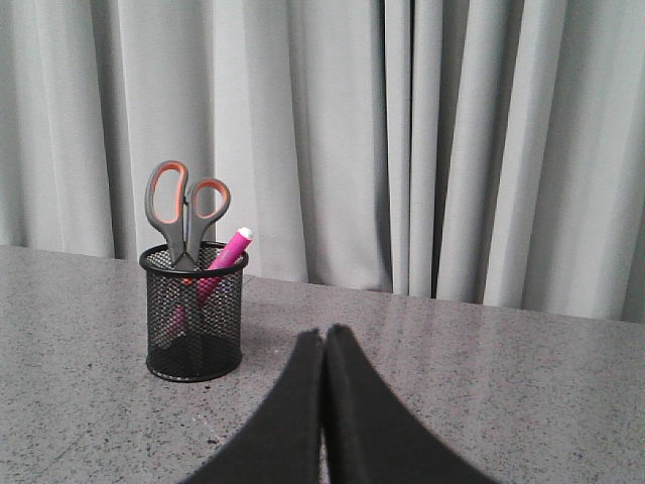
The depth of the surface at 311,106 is 64.7 cm.
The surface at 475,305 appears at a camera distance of 60.0 cm.
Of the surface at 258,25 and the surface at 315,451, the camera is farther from the surface at 258,25.
